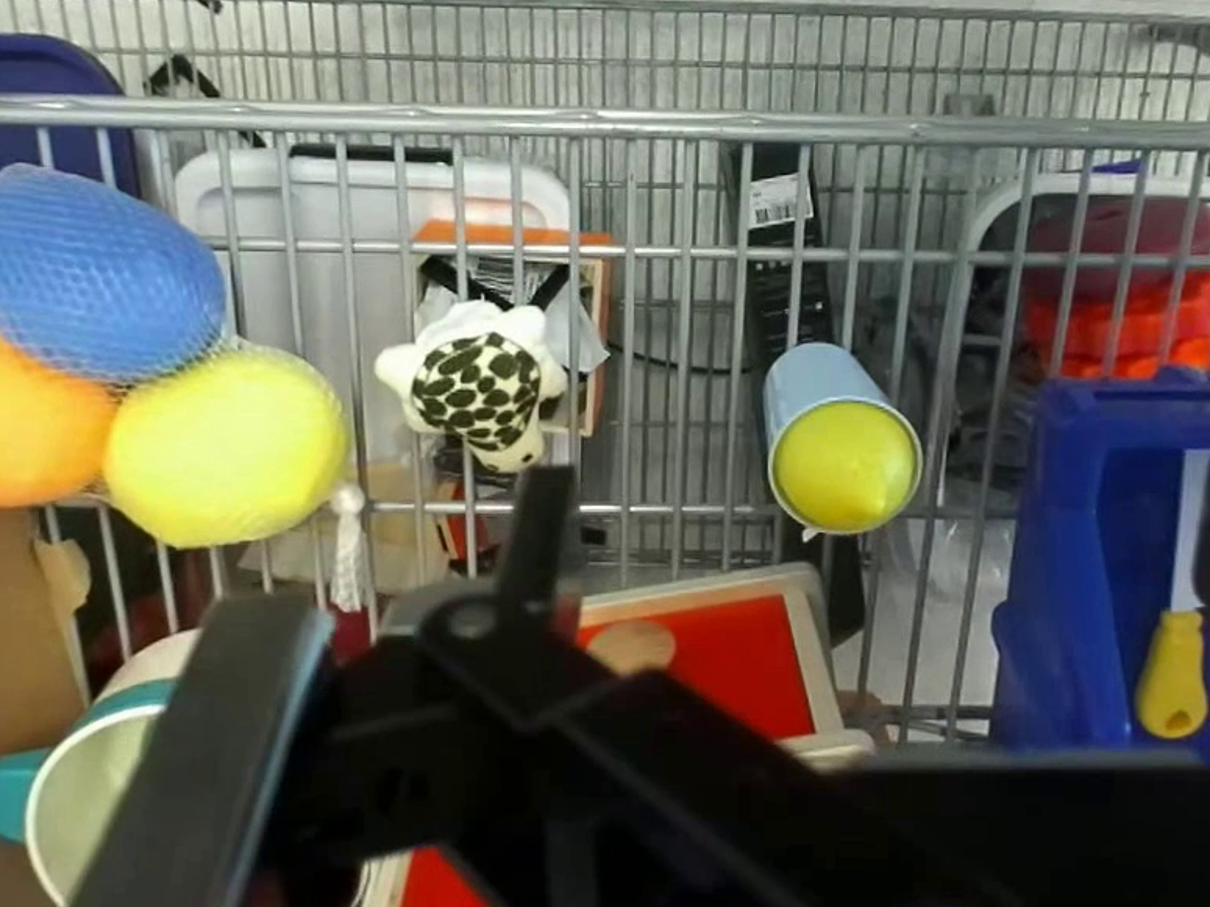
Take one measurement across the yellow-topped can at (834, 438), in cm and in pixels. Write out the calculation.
Actual span ≈ 4.7 cm
Endpoints: (772, 491), (885, 396)
Span in pixels = sqrt((885 - 772)^2 + (491 - 396)^2) = 148 px
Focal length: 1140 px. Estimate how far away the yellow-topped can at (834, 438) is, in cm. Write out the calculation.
Depth = focal length * actual span / span in pixels = 1140 * 4.7 / 148 = 36.2 cm
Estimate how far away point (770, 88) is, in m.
1.007
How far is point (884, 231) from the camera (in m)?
1.007
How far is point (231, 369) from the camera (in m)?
0.380
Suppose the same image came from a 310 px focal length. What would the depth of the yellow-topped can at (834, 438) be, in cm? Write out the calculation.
Depth = focal length * actual span / span in pixels = 310 * 4.7 / 148 = 9.8 cm
